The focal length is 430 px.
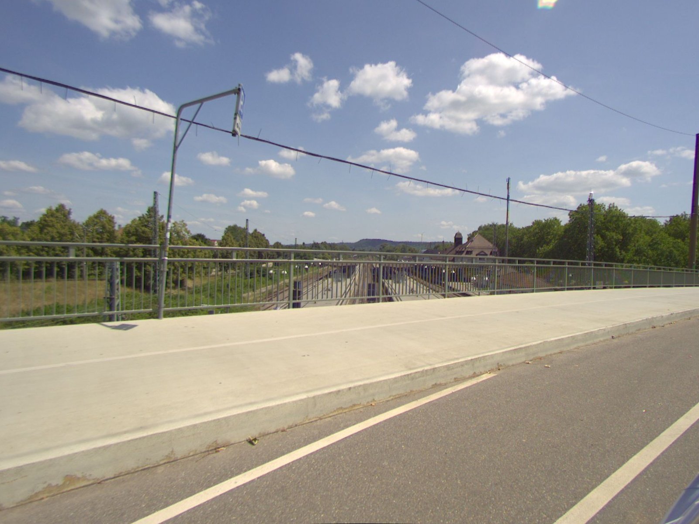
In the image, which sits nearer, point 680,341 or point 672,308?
point 680,341

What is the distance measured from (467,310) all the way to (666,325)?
515cm

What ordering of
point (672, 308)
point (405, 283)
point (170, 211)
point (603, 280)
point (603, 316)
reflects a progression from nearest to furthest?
point (170, 211) < point (603, 316) < point (405, 283) < point (672, 308) < point (603, 280)

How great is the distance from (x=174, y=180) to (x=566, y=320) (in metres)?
8.09

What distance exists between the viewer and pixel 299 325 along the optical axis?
7345mm

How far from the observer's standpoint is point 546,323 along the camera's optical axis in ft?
27.8

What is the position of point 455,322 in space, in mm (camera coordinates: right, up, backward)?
(1978, -1091, -8011)

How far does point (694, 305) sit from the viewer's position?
43.0 feet

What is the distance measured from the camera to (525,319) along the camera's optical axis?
8773 millimetres

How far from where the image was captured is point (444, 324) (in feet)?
25.6

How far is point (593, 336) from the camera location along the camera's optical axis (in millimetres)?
8014

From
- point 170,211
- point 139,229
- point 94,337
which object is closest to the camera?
point 94,337

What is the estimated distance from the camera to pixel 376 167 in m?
11.2

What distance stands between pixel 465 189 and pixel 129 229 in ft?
215

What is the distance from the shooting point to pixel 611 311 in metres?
10.6

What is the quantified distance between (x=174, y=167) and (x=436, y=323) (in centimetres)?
531

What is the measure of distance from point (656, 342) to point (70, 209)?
270 ft

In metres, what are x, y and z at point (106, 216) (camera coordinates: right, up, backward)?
(-43.95, 7.92, -80.21)

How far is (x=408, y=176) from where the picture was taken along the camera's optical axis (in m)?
12.0

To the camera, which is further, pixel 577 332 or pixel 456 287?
pixel 456 287

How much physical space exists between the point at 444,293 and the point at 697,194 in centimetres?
3128

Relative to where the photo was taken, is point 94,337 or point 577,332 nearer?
point 94,337

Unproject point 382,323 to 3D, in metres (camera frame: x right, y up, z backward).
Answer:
(0.60, -1.06, -7.76)
